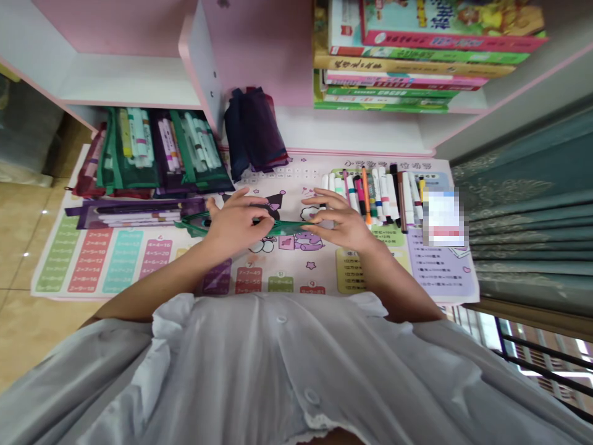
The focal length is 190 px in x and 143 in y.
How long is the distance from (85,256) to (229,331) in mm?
351

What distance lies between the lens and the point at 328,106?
315 mm

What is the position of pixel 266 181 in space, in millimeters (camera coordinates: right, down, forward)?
(-66, -116, 404)

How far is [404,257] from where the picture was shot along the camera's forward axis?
0.42 m

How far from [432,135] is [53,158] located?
5.583ft

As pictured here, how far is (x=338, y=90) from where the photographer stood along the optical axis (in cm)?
28.2

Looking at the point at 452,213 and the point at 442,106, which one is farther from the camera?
the point at 452,213

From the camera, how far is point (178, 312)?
186 millimetres

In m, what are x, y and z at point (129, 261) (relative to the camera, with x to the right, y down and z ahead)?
(-0.307, 0.097, 0.313)

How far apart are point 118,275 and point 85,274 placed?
58 millimetres

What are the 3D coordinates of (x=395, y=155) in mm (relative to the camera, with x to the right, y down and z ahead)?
(230, -209, 490)

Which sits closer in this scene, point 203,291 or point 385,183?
point 203,291

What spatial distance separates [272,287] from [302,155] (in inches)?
14.68

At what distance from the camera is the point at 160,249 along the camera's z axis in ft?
1.08

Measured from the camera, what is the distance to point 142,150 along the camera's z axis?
29.8 centimetres

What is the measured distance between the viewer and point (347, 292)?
0.37 m

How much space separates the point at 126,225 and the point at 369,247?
422mm

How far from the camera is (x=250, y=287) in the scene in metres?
0.34

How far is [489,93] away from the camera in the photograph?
369 millimetres

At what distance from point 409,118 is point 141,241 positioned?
71.7cm

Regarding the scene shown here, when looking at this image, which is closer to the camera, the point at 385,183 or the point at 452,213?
the point at 385,183
